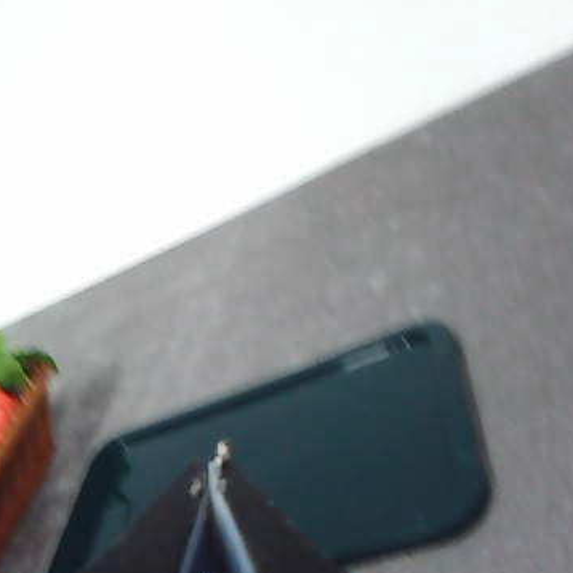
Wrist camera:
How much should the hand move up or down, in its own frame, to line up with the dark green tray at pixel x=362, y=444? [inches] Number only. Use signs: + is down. 4.9
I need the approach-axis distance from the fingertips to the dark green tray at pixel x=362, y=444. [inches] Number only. 9.5
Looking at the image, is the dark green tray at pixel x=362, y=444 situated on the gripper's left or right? right
